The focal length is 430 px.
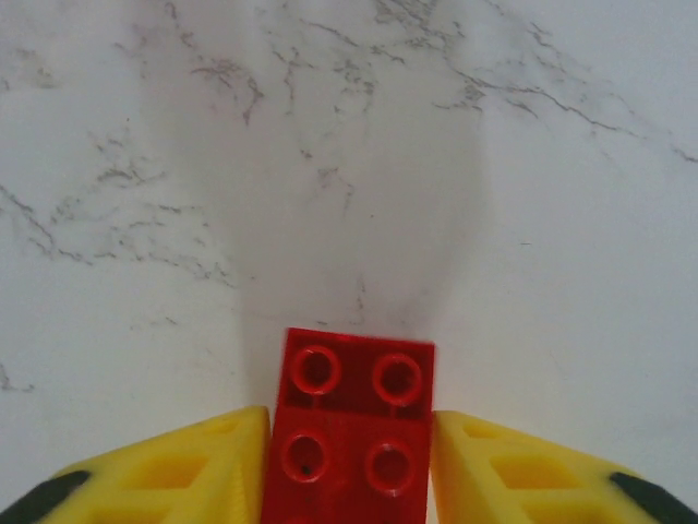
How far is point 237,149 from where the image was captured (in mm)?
121

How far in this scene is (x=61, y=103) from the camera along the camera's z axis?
0.13 m

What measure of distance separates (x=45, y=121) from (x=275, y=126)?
71 mm

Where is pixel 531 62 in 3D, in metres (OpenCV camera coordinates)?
(0.052, -0.058, 0.121)

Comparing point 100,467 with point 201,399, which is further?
point 201,399

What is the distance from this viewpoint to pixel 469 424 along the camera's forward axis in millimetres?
82

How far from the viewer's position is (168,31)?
132mm

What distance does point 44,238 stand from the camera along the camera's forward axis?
0.12 m

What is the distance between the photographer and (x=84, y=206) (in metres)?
0.12

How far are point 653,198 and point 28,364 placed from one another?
16.9 cm

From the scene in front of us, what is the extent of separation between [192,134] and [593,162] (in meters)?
0.11

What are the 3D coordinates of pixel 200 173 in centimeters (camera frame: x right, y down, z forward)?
(-4.2, -2.6, 12.0)

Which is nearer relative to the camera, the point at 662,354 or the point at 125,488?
the point at 125,488

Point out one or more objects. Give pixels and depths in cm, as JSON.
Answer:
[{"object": "red lego", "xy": [351, 420], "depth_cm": 8.2}]

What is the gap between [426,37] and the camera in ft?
0.41

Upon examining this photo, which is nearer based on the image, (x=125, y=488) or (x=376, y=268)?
(x=125, y=488)

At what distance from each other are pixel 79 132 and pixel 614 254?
153 mm

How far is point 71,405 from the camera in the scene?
108 mm
